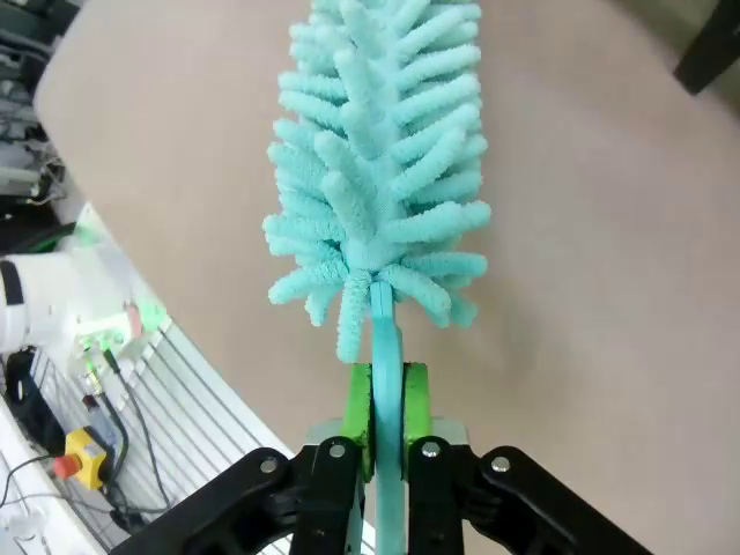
> Find the depth of the white slatted panel at pixel (198, 429). Use cm. Leave out the unit.
50.1
> Camera-to-red button at pixel (65, 467) range? Use cm. Leave out the unit.
48.5
> What is the true 3D distance from the white slatted panel at pixel (198, 429) to the red button at pixel (65, 467)? Use cm. Leave out the unit.
26.7
> closest to cam between pixel (281, 150) and pixel (237, 512)?
pixel (237, 512)
> camera to pixel (442, 236) distance pls
Use cm. Leave out the unit.
11.0
> Quick check: how far is pixel (442, 236) from pixel (231, 260)? Use cm. Leave out the unit.
23.6
> Would you say pixel (511, 179) is behind pixel (237, 138), depth-wise, from the camera's view?
No
> Measure pixel (281, 407) to pixel (511, 179), straight line. Use cm. Leave out the unit.
23.2
